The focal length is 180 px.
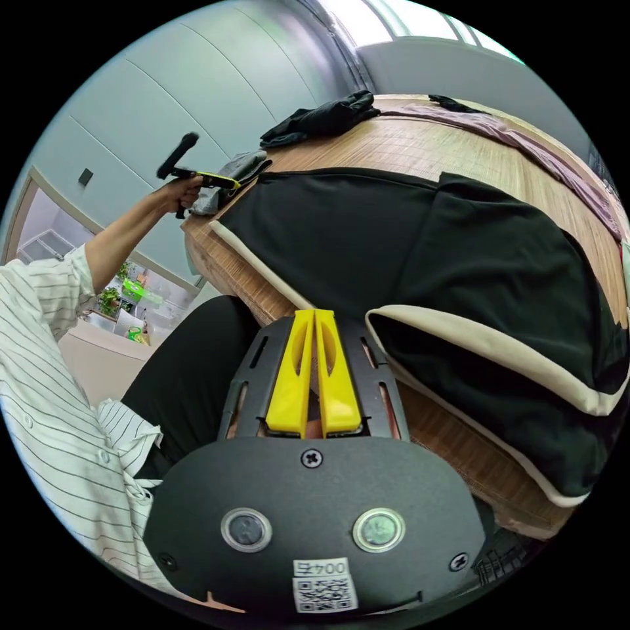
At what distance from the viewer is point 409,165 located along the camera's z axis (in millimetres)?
286

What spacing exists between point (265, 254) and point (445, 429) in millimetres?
378

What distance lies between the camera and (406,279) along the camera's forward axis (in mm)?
206

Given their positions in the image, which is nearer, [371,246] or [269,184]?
[371,246]

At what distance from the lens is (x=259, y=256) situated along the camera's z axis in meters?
0.330

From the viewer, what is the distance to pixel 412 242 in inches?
8.57

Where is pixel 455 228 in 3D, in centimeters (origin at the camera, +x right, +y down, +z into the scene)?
(19.8, -12.7, 19.3)

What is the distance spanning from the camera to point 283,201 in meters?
0.375

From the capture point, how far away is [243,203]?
1.585 ft

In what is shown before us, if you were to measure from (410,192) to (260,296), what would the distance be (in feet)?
1.040

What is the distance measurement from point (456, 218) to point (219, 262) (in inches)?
19.08

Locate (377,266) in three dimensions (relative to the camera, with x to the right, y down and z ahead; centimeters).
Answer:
(8.3, -6.9, 22.9)

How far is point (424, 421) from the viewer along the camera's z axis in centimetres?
15.5

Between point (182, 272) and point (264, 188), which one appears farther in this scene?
point (182, 272)

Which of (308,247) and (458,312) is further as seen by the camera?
(308,247)

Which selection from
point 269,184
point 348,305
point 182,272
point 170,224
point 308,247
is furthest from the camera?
point 182,272

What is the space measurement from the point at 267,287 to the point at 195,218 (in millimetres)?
724

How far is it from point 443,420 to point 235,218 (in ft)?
2.073

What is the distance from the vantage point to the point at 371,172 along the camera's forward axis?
287 mm

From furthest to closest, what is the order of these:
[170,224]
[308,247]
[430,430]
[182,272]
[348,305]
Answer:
[182,272] > [170,224] > [308,247] > [348,305] > [430,430]

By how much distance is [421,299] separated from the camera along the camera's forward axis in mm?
189

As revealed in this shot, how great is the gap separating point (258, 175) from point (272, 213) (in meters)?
0.325

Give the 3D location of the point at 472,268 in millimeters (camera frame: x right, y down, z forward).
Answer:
(192, -61, 170)
